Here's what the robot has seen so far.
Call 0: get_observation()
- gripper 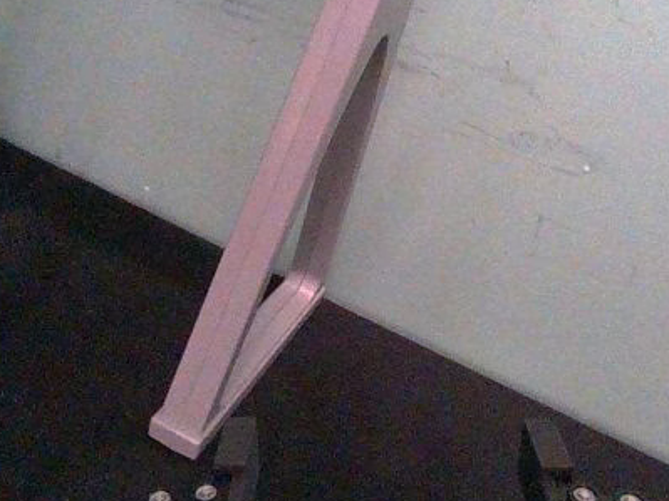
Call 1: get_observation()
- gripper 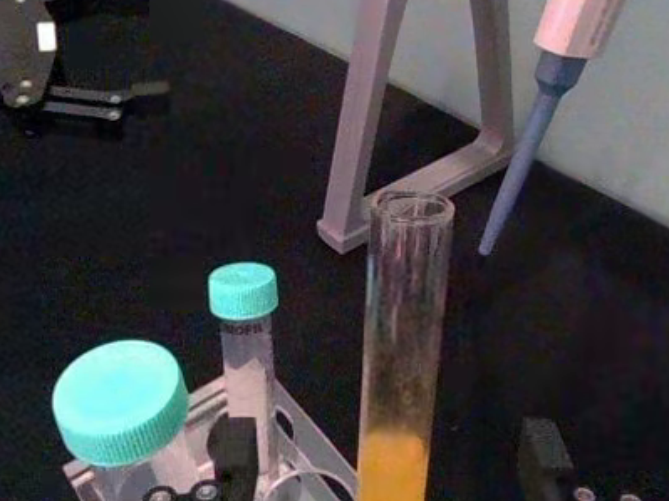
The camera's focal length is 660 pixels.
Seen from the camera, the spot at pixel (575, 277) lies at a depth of 37.9 centimeters.
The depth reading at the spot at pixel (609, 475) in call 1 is 28.5 centimeters.
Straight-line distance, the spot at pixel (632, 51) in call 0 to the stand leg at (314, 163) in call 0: 19.8 centimeters.
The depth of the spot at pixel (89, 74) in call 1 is 59.7 centimeters.
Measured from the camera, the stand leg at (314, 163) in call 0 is 26.6 centimeters away.
